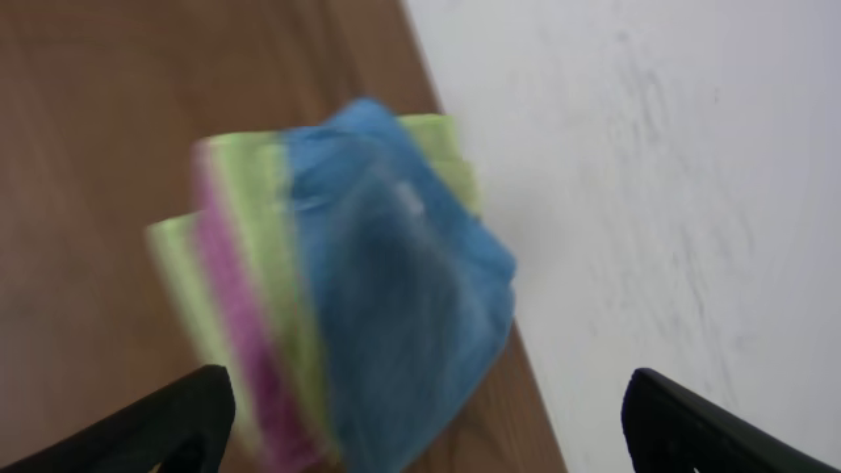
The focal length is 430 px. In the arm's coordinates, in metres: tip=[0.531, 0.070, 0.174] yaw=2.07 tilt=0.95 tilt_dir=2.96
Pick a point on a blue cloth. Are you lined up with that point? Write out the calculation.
Blue cloth: pixel (410, 268)
Going straight down, the gripper lands at: (198, 354)
Gap right in the image ≈ 0.070 m
Gap up in the image ≈ 0.044 m
Image right, in the arm's axes = (cos(yaw), sin(yaw)) = (cos(2.07), sin(2.07)) = (-0.479, 0.878)
Image up, in the arm's axes = (-sin(yaw), cos(yaw)) = (-0.878, -0.479)
Move = gap right × image right + gap up × image up = 0.070 × (-0.479, 0.878) + 0.044 × (-0.878, -0.479) = (-0.072, 0.040) m
Goal = tip + move = (0.531, 0.070) + (-0.072, 0.040) = (0.459, 0.110) m
Length of the move = √((-0.072)² + 0.040²) = 0.082 m
Lined up (within 0.02 m)? 0.082 ≥ 0.02, so no
